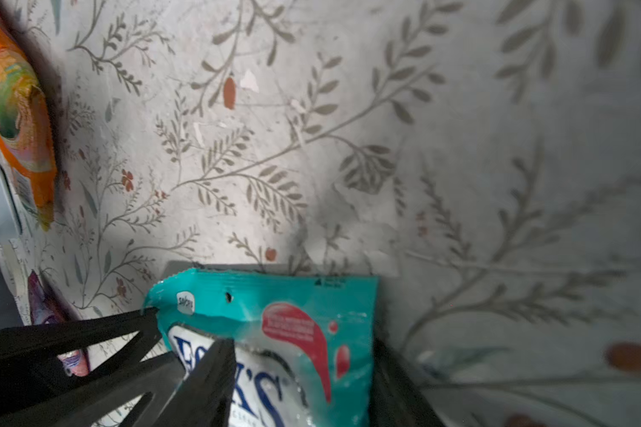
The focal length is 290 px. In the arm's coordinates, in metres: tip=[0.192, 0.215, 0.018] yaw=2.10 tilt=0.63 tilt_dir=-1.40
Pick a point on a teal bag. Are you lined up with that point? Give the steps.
Teal bag: at (297, 323)
Spot straight below the gripper: (303, 355)
Error right in the picture ≈ -0.002 m
Error up in the picture ≈ 0.010 m
Picture right, in the arm's axes = (cos(yaw), sin(yaw)) = (cos(2.10), sin(2.10)) = (-0.505, 0.863)
Picture up, in the arm's axes = (-sin(yaw), cos(yaw)) = (-0.863, -0.505)
Move = error right × picture right + error up × picture up = -0.002 × (-0.505, 0.863) + 0.010 × (-0.863, -0.505) = (-0.008, -0.007) m
Goal = tip + move = (0.192, 0.215) + (-0.008, -0.007) = (0.184, 0.208) m
Distance to move = √((-0.008)² + (-0.007)²) = 0.011 m
Lined up (within 0.02 m)? 0.011 < 0.02, so yes
